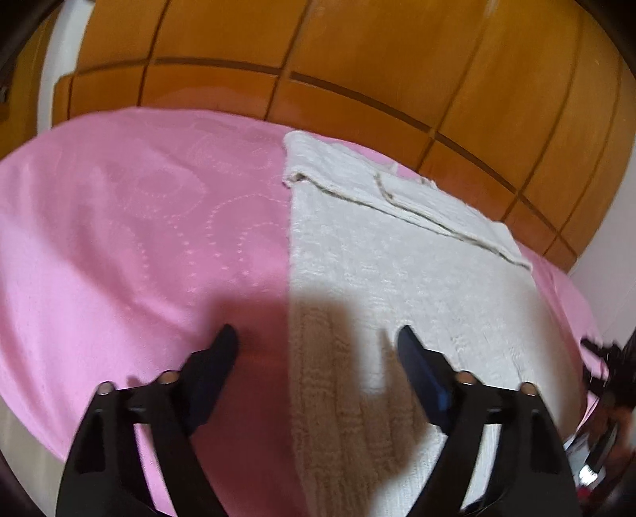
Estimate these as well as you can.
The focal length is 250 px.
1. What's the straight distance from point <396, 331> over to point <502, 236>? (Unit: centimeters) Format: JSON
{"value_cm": 39.5}
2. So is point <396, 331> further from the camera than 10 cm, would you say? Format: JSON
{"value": true}
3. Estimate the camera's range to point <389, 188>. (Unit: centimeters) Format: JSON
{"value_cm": 31.9}
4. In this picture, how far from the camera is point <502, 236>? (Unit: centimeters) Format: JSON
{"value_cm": 38.3}
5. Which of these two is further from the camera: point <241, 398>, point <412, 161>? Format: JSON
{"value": "point <412, 161>"}
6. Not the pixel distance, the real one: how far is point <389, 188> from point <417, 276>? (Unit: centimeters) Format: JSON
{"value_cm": 15.8}
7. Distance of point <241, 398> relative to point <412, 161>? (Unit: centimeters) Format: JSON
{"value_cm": 65.5}
